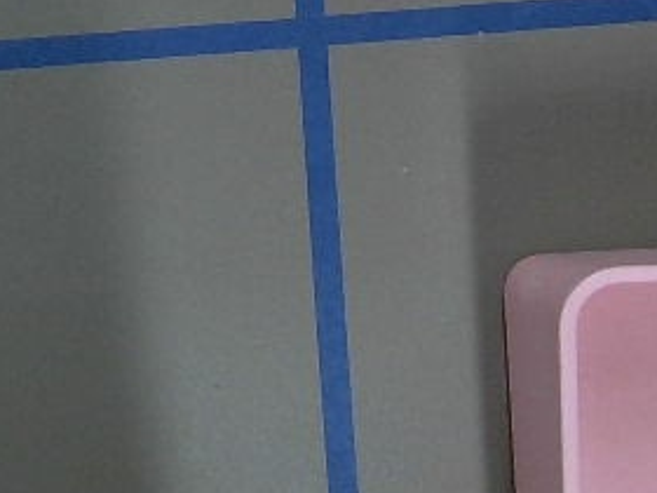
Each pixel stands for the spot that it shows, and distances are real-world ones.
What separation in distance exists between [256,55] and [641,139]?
13.1cm

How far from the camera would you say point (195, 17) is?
359 millimetres

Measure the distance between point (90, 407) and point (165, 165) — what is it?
0.09 meters

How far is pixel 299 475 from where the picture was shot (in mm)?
379

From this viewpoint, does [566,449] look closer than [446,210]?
Yes

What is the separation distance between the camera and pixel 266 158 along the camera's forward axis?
36.6 centimetres

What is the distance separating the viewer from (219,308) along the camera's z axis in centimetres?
37.1

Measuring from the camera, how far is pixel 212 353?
0.37 meters

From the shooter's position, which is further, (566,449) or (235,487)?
(235,487)

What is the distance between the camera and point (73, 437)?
0.37 metres

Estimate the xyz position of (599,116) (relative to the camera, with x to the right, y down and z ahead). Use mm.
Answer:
(90, -44, 370)

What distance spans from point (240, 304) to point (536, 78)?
0.12 meters

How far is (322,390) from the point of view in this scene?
1.234 feet

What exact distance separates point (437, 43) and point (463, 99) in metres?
0.02

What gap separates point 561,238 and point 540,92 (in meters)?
0.05

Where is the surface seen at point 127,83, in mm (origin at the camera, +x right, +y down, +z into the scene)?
(-68, -55, 360)

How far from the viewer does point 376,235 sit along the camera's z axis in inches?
14.60

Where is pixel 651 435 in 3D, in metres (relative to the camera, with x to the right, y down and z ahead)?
(0.106, 0.061, 0.381)

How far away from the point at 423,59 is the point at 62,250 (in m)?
0.14

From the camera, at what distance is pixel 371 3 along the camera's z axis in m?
0.36

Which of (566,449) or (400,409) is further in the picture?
(400,409)
